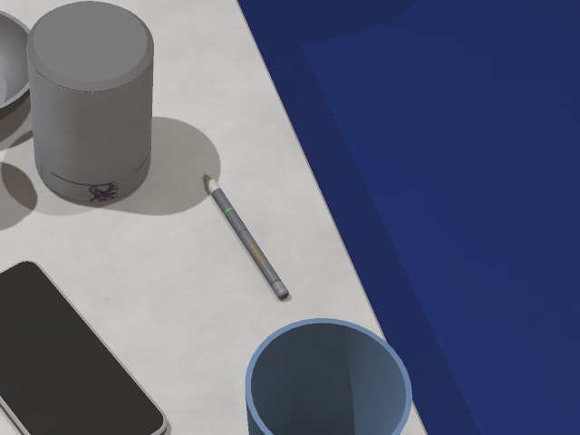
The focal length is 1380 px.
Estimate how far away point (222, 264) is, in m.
0.853
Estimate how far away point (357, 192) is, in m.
1.727
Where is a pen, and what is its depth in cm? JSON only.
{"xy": [246, 237], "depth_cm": 85.9}
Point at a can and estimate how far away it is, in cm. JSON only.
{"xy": [91, 100], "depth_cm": 79.4}
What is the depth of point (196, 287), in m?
0.841
